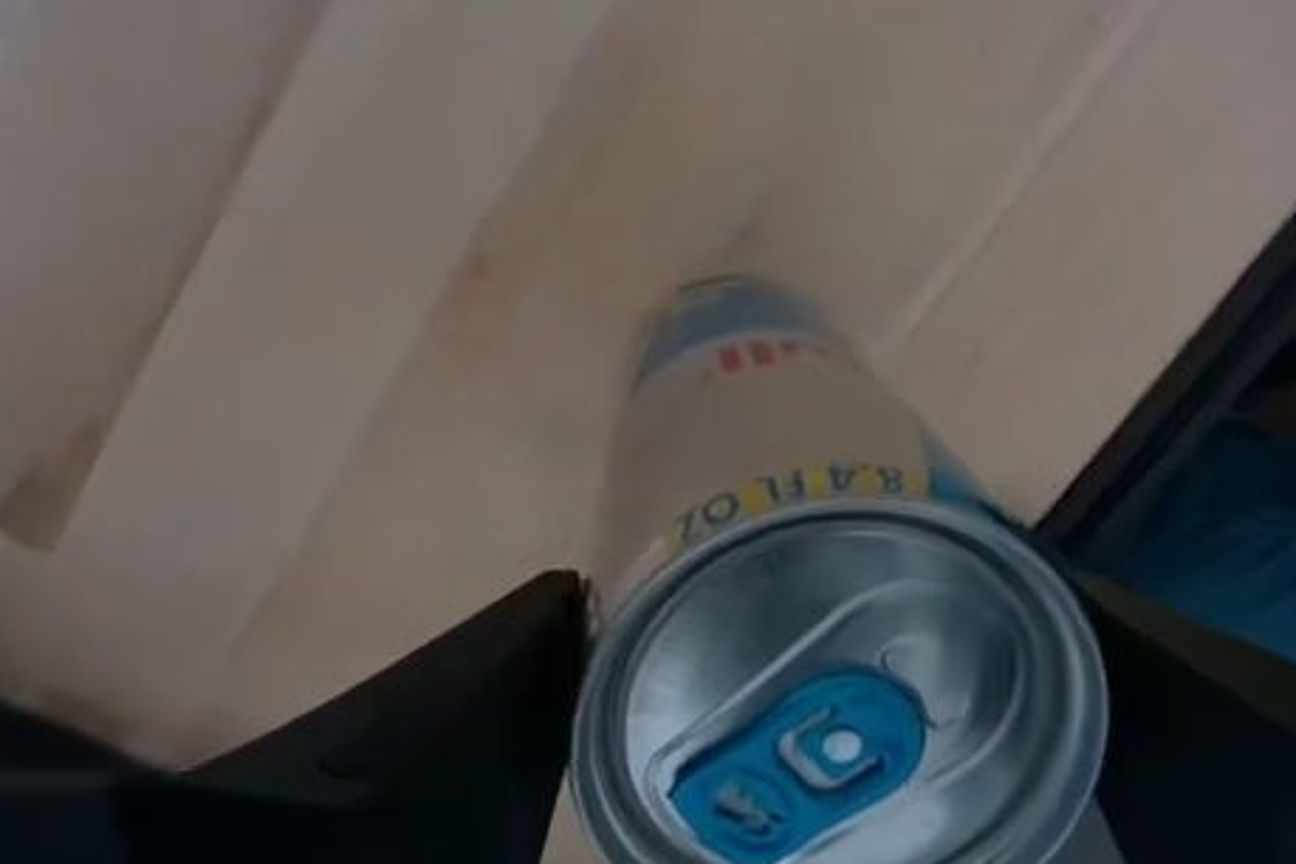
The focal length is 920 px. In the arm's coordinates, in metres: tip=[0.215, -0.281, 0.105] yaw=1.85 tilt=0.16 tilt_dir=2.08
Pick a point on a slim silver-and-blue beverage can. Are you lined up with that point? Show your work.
Slim silver-and-blue beverage can: at (808, 664)
Spot straight below the gripper: (830, 622)
Offset right in the picture ~ -0.007 m
Offset up in the picture ~ 0.007 m (measured in the arm's xy plane; from this camera angle, the point appears below the landing spot)
Picture right, in the arm's axes = (cos(yaw), sin(yaw)) = (cos(1.85), sin(1.85)) = (-0.276, 0.961)
Picture up, in the arm's axes = (-sin(yaw), cos(yaw)) = (-0.961, -0.276)
Move = offset right * picture right + offset up * picture up = -0.007 * (-0.276, 0.961) + 0.007 * (-0.961, -0.276) = (-0.005, -0.009) m
New position = tip + move = (0.215, -0.281) + (-0.005, -0.009) = (0.210, -0.290) m
Distance to move = sqrt((-0.005)**2 + (-0.009)**2) = 0.010 m
Lined up (within 0.02 m)? 0.010 < 0.02, so yes
